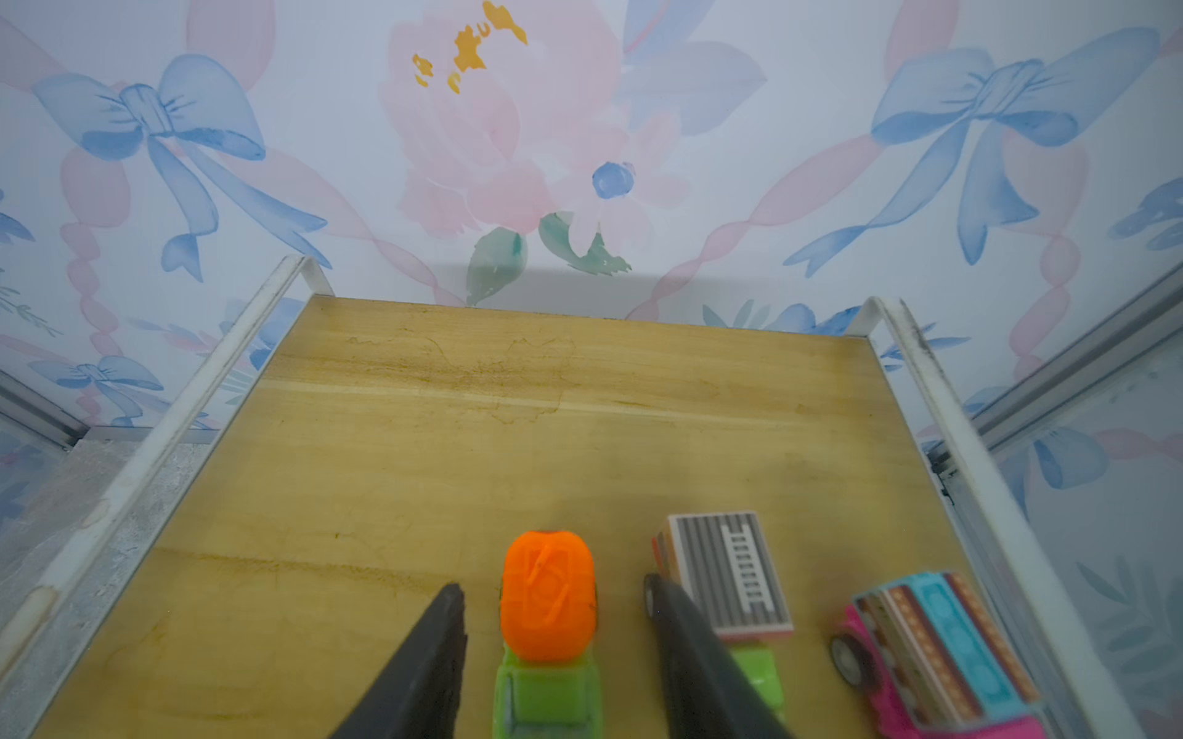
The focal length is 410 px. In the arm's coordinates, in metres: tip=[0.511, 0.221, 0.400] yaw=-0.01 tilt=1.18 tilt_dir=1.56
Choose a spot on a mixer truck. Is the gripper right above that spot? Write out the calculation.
Mixer truck: pixel (549, 604)
Going straight down, the gripper lands at: (554, 619)
Error right in the image ≈ -0.001 m
Error up in the image ≈ 0.003 m
Image right, in the arm's axes = (cos(yaw), sin(yaw)) = (cos(-0.01), sin(-0.01)) = (1.000, -0.010)
Image up, in the arm's axes = (-sin(yaw), cos(yaw)) = (0.010, 1.000)
Move = error right × image right + error up × image up = -0.001 × (1.000, -0.010) + 0.003 × (0.010, 1.000) = (-0.001, 0.003) m
Goal = tip + move = (0.511, 0.221) + (-0.001, 0.003) = (0.510, 0.224) m
Length of the move = √((-0.001)² + 0.003²) = 0.003 m
Lined up (within 0.02 m)? 0.003 < 0.02, so yes
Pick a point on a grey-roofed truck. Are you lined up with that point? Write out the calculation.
Grey-roofed truck: pixel (726, 576)
Going straight down, the gripper lands at: (554, 619)
Error right in the image ≈ 0.045 m
Error up in the image ≈ 0.008 m
Image right, in the arm's axes = (cos(yaw), sin(yaw)) = (cos(-0.01), sin(-0.01)) = (1.000, -0.010)
Image up, in the arm's axes = (-sin(yaw), cos(yaw)) = (0.010, 1.000)
Move = error right × image right + error up × image up = 0.045 × (1.000, -0.010) + 0.008 × (0.010, 1.000) = (0.045, 0.008) m
Goal = tip + move = (0.511, 0.221) + (0.045, 0.008) = (0.556, 0.229) m
Length of the move = √(0.045² + 0.008²) = 0.046 m
Lined up (within 0.02 m)? 0.046 ≥ 0.02, so no
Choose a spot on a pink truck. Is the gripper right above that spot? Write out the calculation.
Pink truck: pixel (941, 645)
Going straight down, the gripper lands at: (554, 619)
Error right in the image ≈ 0.096 m
Error up in the image ≈ -0.006 m
Image right, in the arm's axes = (cos(yaw), sin(yaw)) = (cos(-0.01), sin(-0.01)) = (1.000, -0.010)
Image up, in the arm's axes = (-sin(yaw), cos(yaw)) = (0.010, 1.000)
Move = error right × image right + error up × image up = 0.096 × (1.000, -0.010) + (-0.006) × (0.010, 1.000) = (0.096, -0.007) m
Goal = tip + move = (0.511, 0.221) + (0.096, -0.007) = (0.607, 0.214) m
Length of the move = √(0.096² + (-0.007)²) = 0.096 m
Lined up (within 0.02 m)? 0.096 ≥ 0.02, so no
